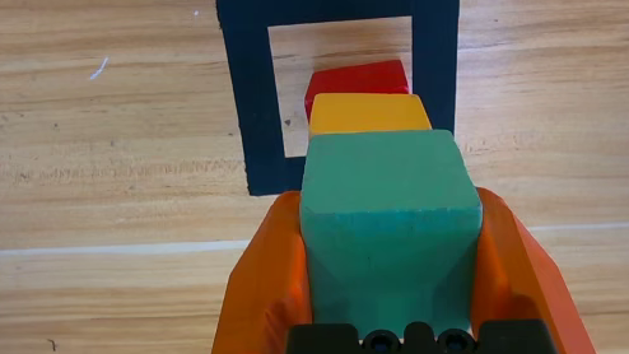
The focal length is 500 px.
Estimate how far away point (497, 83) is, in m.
0.227
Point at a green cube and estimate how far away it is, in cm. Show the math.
Position in the image: (387, 208)
Edges: (304, 237), (479, 229)
Span in the image = √((479 - 304)² + (237 - 229)²) = 175 px
True span ≈ 3.9 cm
Depth = focal length × true span / span in the image = 500 × 3.9 / 175 = 11.1 cm
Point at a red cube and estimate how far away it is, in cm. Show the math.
Position in the image: (355, 77)
Edges: (304, 98), (404, 70)
Span in the image = √((404 - 304)² + (98 - 70)²) = 104 px
True span ≈ 4.5 cm
Depth = focal length × true span / span in the image = 500 × 4.5 / 104 = 21.6 cm
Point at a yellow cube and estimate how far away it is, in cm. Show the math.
Position in the image: (371, 112)
Edges: (309, 117), (422, 107)
Span in the image = √((422 - 309)² + (117 - 107)²) = 113 px
True span ≈ 3.8 cm
Depth = focal length × true span / span in the image = 500 × 3.8 / 113 = 16.8 cm
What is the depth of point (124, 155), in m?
0.245
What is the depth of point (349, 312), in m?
0.122
